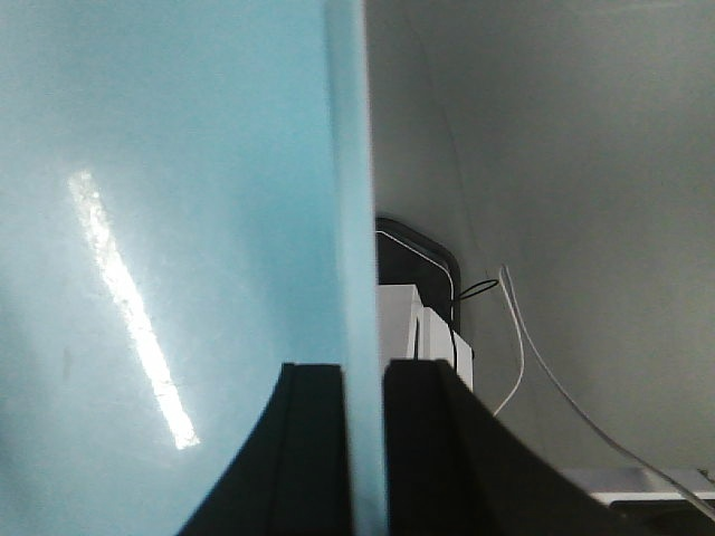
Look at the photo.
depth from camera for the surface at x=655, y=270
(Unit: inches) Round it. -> 40 in.
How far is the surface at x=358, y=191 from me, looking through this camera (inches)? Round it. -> 4 in.
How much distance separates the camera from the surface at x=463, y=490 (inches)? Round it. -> 3 in.
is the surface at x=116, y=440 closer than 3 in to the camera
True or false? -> False.
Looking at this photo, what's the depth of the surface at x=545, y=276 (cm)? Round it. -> 102 cm.
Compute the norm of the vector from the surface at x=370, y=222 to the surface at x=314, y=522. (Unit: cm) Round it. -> 5 cm.
